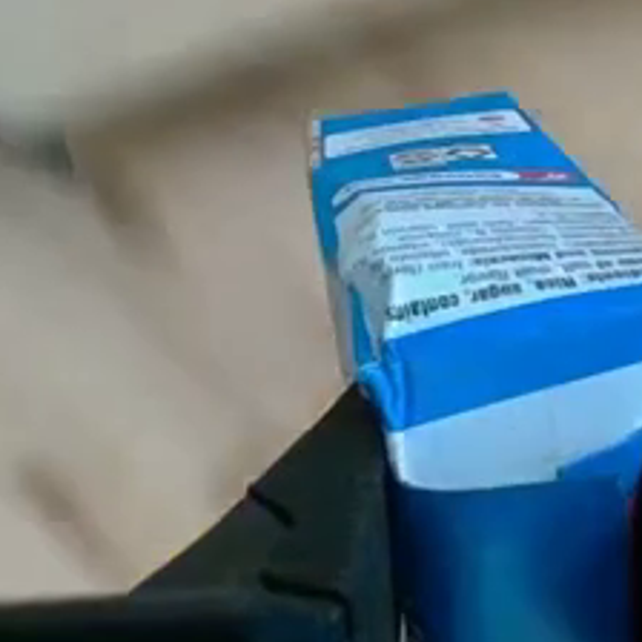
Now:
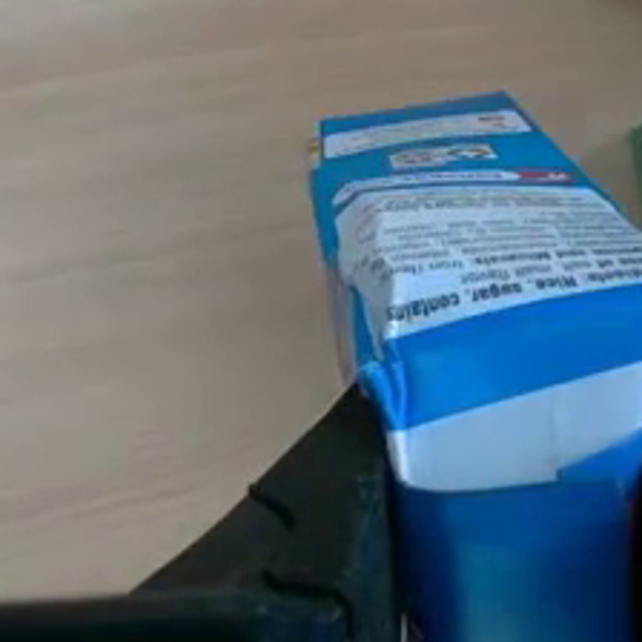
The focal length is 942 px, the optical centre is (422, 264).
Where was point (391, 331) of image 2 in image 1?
moved
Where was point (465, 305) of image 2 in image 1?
moved
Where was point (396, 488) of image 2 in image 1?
on the gripper
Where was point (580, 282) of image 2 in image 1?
moved
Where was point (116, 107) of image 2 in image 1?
out of view
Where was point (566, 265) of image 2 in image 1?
moved
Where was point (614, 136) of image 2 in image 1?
out of view
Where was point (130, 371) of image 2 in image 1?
out of view
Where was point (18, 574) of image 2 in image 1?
out of view
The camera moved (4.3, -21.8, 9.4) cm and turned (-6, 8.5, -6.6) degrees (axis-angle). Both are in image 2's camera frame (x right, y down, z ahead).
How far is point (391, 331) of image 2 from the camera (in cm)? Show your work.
In image 1: it moved, so can't triangulate
Depth: about 8.0 cm
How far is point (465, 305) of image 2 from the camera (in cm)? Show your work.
In image 1: it moved, so can't triangulate
Depth: about 8.1 cm
